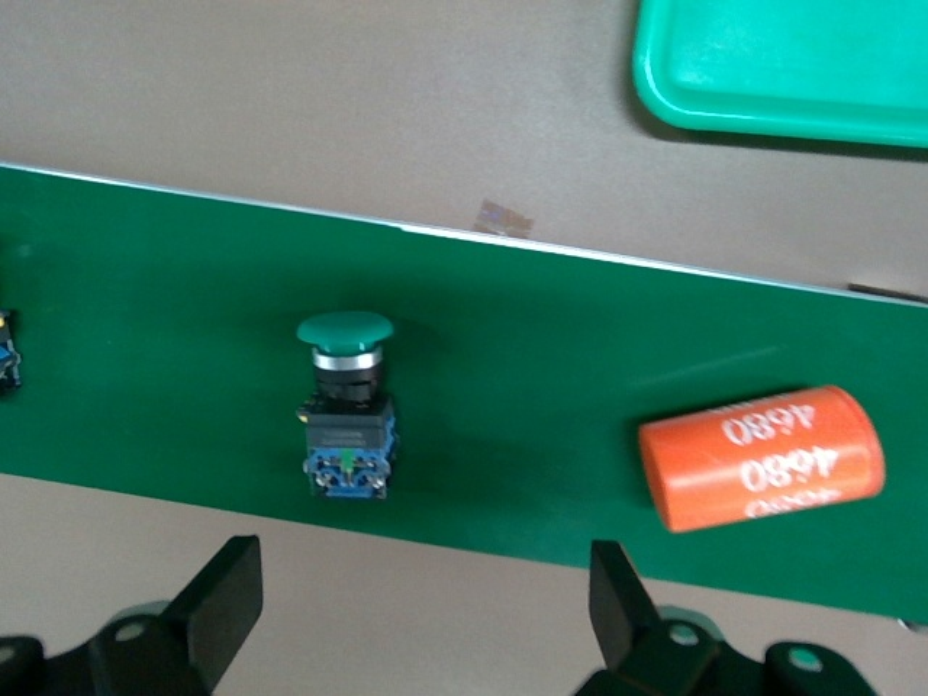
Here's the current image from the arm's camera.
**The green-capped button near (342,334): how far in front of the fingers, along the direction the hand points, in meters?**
0.075 meters

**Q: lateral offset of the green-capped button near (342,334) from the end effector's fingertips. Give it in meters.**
0.040 meters to the left

